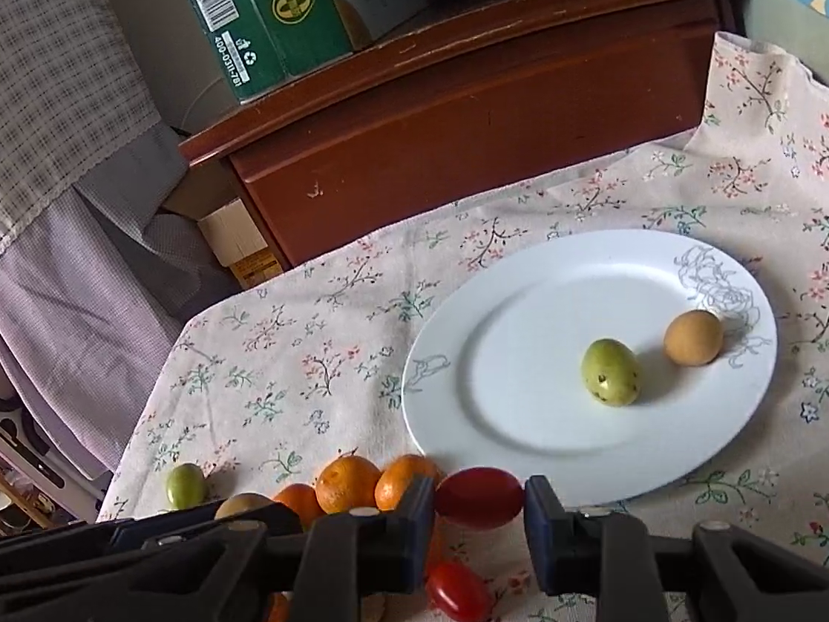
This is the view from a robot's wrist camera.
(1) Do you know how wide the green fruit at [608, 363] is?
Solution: 27 mm
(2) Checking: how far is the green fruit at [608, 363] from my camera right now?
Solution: 253 mm
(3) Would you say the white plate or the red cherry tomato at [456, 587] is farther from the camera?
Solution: the white plate
